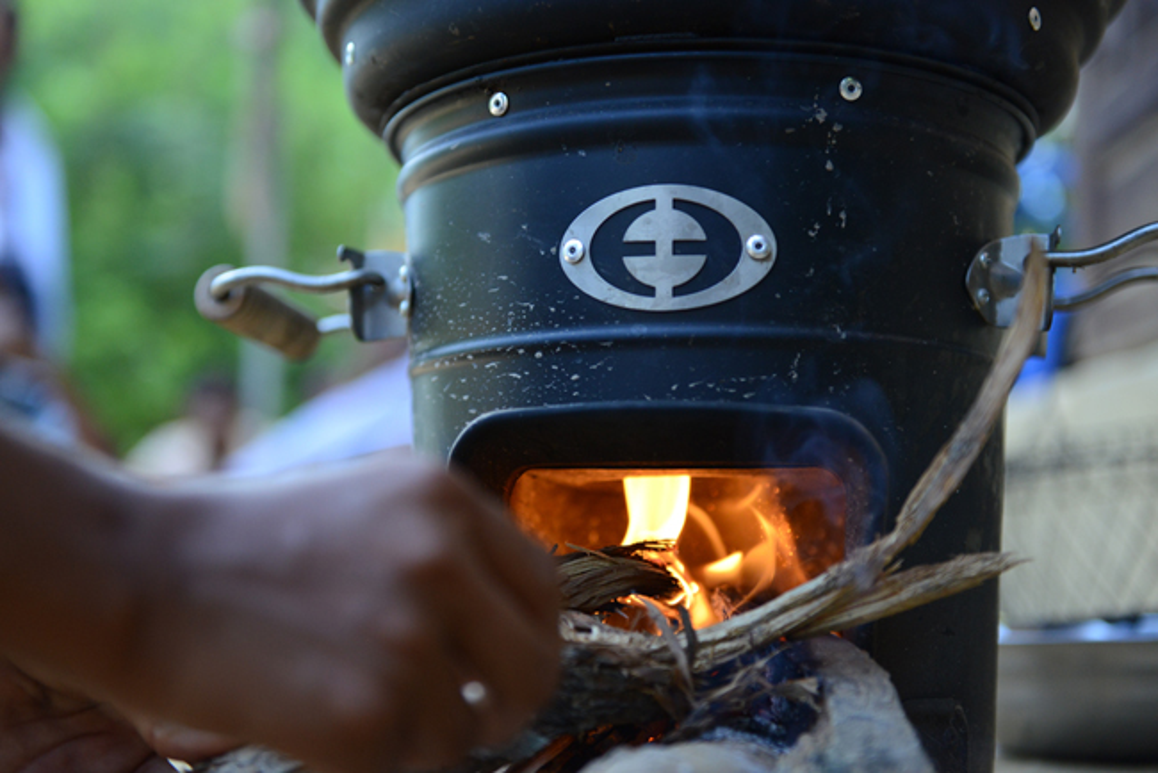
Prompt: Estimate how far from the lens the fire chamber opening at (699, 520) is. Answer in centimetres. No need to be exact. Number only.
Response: 58

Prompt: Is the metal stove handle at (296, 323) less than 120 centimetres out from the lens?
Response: yes

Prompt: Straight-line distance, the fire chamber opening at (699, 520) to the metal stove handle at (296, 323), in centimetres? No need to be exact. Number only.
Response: 17

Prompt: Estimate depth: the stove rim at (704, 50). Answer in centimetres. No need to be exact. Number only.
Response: 49

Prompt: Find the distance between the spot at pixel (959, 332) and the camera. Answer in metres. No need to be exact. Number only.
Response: 0.50

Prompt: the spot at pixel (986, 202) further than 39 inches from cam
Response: no

